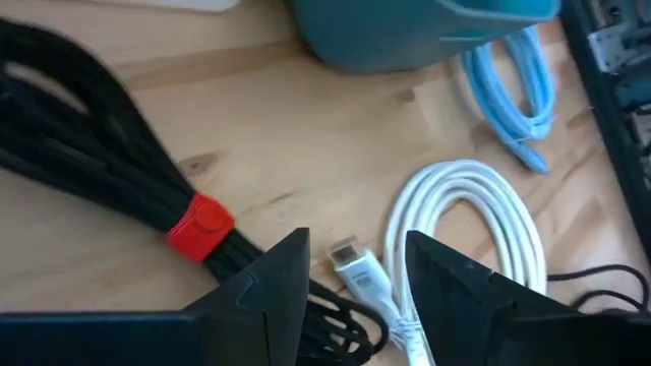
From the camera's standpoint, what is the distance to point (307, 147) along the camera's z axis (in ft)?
0.58

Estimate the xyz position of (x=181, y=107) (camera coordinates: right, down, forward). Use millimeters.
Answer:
(-65, -35, 145)

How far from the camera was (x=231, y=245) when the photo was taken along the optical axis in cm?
12.9

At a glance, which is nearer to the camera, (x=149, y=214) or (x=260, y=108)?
(x=149, y=214)

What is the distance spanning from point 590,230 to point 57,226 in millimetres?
445

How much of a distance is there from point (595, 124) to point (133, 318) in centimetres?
53.2

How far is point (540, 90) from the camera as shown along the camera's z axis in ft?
1.00

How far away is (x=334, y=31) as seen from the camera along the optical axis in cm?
15.8

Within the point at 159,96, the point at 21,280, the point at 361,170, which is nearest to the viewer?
the point at 21,280

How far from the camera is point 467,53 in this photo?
246 mm

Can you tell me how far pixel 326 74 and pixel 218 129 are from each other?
0.07 meters

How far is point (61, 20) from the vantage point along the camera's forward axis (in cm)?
12.6

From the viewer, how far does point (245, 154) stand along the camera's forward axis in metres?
0.16

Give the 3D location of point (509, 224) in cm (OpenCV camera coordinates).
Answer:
(13.3, 2.8, 24.2)

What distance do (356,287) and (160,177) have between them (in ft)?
0.34

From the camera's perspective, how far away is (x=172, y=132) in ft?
0.46

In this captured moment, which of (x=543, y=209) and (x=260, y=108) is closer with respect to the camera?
(x=260, y=108)

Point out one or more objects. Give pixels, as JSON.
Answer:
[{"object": "red tie", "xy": [208, 225]}, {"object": "white cable", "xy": [358, 272]}]
